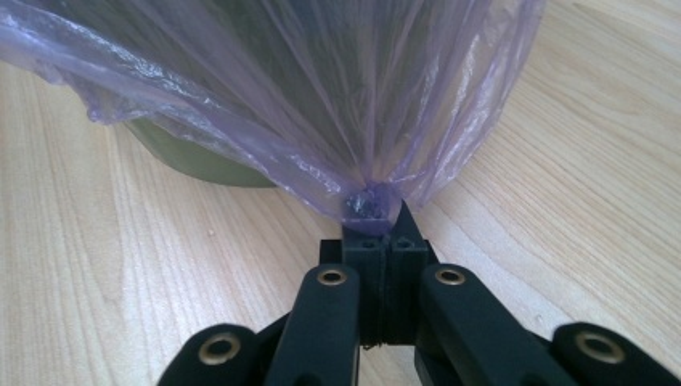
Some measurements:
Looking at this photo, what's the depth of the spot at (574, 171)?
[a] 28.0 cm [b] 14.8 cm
[b]
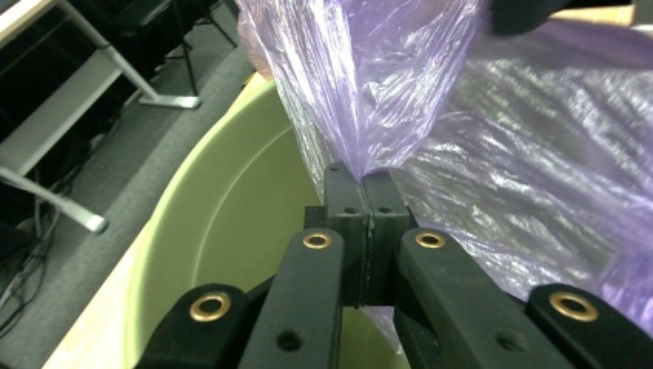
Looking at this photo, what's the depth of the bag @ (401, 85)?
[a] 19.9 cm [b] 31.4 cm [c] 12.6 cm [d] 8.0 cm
[c]
